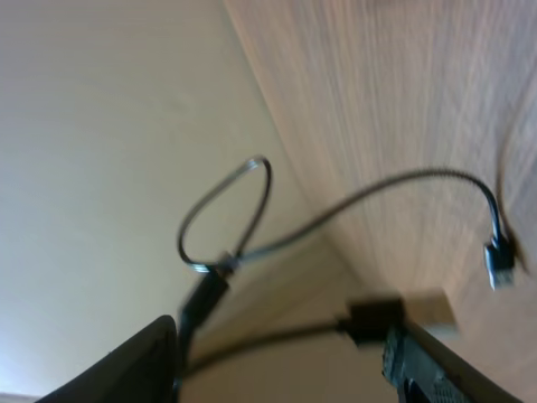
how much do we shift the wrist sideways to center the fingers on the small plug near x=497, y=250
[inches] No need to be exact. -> 5 inches right
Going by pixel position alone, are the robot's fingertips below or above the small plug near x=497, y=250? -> below
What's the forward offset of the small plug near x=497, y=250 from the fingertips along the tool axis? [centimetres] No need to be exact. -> ~11 centimetres
